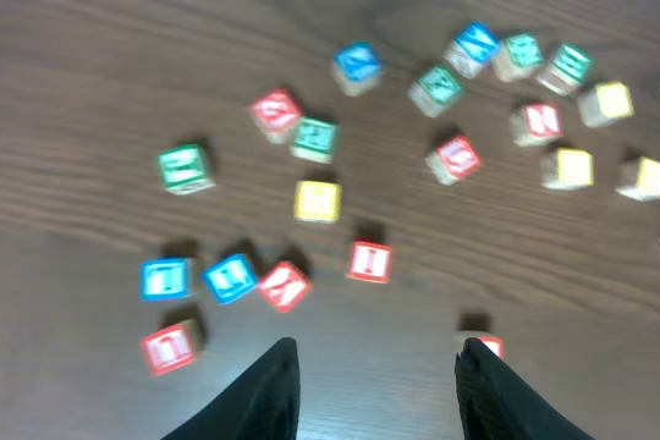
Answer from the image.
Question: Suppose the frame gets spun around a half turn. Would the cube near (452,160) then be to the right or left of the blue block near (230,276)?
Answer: Left.

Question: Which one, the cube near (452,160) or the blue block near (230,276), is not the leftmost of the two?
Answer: The cube.

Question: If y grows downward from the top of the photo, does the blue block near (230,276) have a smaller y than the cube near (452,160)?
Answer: No.

